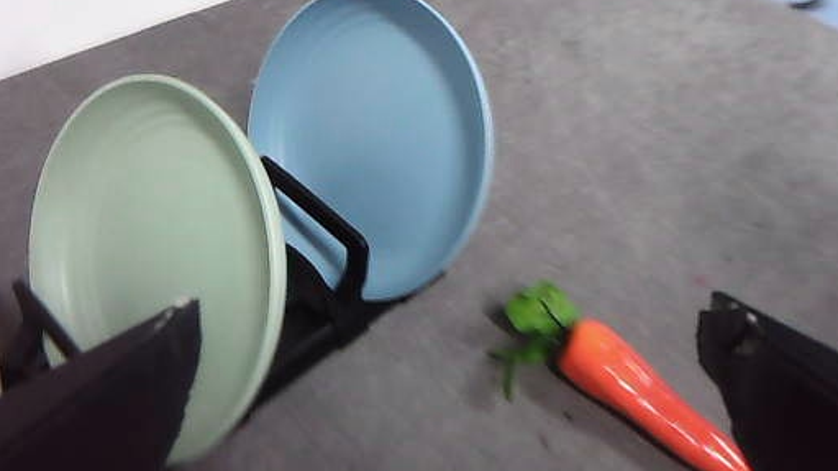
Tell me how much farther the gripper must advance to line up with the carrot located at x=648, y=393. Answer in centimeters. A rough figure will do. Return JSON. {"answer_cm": 26}
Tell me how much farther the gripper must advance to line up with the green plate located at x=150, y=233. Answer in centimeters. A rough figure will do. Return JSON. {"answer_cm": 28}
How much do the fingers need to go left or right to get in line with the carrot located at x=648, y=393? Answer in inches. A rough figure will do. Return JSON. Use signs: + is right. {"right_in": 5}
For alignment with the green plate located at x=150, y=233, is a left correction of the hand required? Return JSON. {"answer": true}
